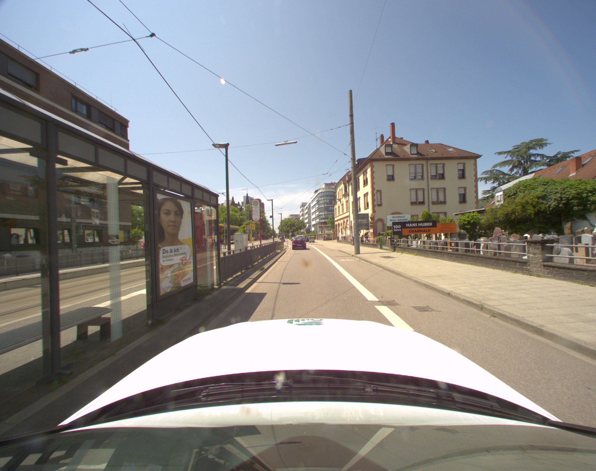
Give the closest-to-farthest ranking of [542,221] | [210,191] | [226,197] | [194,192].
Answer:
1. [194,192]
2. [210,191]
3. [226,197]
4. [542,221]

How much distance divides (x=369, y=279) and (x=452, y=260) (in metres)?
4.96

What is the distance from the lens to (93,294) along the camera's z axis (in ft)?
23.8

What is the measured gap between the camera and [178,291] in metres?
4.24

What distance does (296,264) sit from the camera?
1210cm

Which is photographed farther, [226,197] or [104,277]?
[104,277]

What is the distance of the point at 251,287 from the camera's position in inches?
266

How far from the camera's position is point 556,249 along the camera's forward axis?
23.5 feet

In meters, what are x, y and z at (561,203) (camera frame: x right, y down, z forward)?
(17.30, -2.03, 14.86)

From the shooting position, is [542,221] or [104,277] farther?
[542,221]

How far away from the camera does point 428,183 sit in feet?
99.4

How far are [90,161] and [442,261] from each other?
39.2ft

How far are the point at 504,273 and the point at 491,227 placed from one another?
1453 cm

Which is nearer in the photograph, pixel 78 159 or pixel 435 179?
pixel 78 159

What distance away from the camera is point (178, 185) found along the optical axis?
4.42 metres

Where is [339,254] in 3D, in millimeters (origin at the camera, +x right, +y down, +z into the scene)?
(3088, 1622, 18520)

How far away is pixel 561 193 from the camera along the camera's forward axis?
1492cm

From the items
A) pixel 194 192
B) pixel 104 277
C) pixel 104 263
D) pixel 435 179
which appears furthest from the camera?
pixel 435 179

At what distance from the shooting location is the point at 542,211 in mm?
15699

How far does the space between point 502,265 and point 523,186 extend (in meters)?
15.0

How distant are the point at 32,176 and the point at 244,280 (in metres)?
4.95

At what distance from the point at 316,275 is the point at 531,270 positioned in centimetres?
650

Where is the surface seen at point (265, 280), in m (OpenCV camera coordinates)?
(-1.28, 1.59, 7.68)
